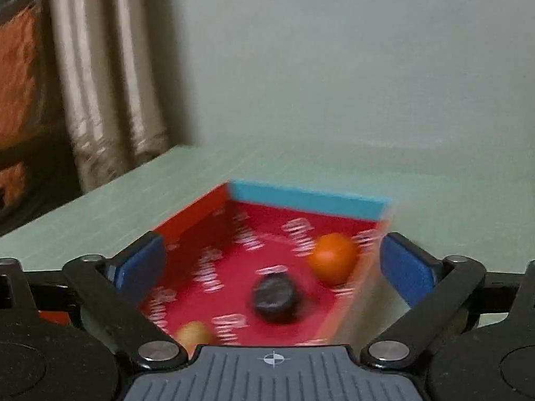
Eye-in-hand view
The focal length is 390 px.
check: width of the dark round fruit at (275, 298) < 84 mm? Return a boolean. true
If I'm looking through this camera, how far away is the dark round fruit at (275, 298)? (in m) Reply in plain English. The dark round fruit at (275, 298) has a depth from the camera of 0.263 m.
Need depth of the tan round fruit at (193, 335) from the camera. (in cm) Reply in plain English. Along the camera's viewing axis, the tan round fruit at (193, 335) is 23.1 cm out.
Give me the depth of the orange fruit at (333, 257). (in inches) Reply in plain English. The estimated depth of the orange fruit at (333, 257) from the camera is 11.4 in.
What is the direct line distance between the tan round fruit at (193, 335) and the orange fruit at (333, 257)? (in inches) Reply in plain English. distance from the tan round fruit at (193, 335) to the orange fruit at (333, 257) is roughly 4.7 in
